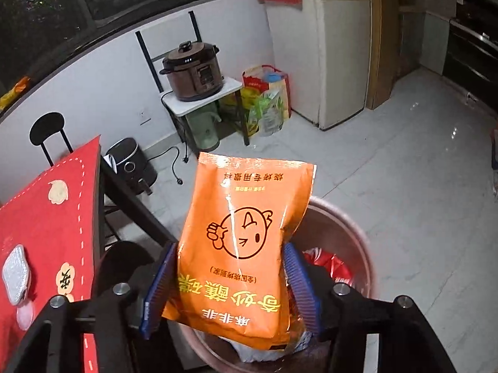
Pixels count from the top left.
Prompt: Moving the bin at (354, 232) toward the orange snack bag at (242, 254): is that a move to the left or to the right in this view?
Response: left

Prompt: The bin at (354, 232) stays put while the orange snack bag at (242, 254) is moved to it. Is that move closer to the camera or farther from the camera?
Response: farther

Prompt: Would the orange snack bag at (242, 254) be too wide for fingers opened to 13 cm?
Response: no

